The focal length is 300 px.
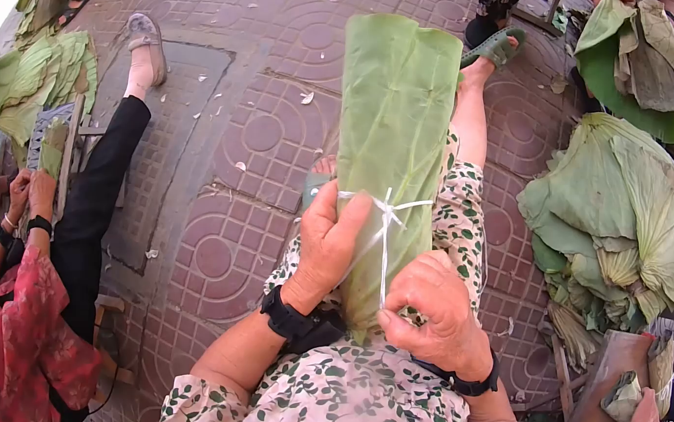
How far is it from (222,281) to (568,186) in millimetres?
899

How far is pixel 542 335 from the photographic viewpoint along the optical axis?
0.687 meters

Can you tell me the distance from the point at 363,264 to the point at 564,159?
28.16 inches

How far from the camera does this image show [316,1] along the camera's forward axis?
2.482 ft

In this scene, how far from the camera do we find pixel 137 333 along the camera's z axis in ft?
2.117

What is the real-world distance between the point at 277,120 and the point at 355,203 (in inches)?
19.37

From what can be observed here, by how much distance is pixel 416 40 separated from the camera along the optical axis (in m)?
0.251

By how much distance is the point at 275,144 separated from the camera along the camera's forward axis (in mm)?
698

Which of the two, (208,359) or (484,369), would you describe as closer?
(484,369)

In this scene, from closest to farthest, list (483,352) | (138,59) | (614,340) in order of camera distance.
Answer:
(483,352) < (614,340) < (138,59)

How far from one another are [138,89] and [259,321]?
68.9cm

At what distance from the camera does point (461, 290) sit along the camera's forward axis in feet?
0.784

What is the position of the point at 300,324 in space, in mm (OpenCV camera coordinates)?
(-42, 120, 307)

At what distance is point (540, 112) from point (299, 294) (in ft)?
3.058

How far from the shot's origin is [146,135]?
711 millimetres

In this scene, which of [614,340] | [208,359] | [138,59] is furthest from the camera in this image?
[138,59]

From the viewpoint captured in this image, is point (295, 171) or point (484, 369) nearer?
point (484, 369)

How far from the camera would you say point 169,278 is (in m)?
0.667

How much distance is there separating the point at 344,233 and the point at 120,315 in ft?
2.503

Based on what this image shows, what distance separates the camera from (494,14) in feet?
2.196

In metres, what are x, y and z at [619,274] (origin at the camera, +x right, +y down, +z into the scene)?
(0.667, 0.139, 0.467)

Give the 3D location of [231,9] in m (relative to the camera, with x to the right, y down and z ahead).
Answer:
(-0.347, -0.627, 0.742)
